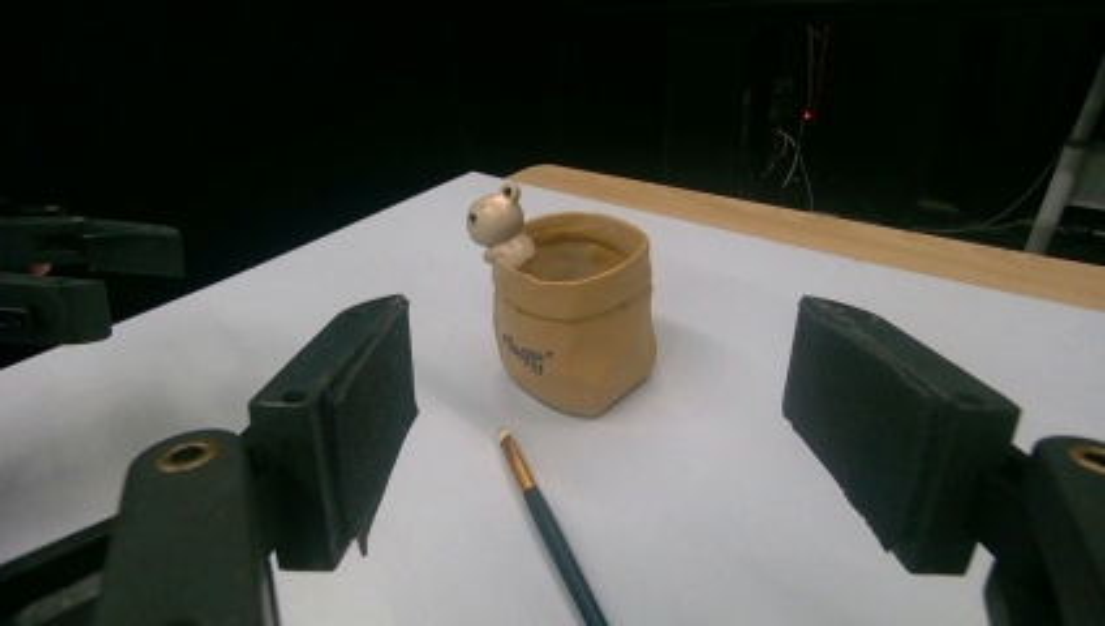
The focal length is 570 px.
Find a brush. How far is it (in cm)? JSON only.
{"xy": [553, 530], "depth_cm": 21.8}
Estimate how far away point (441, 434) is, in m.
0.280
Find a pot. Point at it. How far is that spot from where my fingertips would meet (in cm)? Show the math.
Where the fingertips would meet: at (595, 356), depth ≈ 11.2 cm
Pot: at (574, 319), depth ≈ 24.5 cm
Ahead = object depth − fingertip depth = 24.5 − 11.2 = 13.3 cm
Right of the fingertips ≈ 0.2 cm
Down from the fingertips ≈ -0.6 cm
Total distance = √(ahead² + right² + down²) = √(13.3² + 0.2² + (-0.6)²) = 13.3 cm
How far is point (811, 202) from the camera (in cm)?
174.0
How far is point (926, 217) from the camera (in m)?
1.639
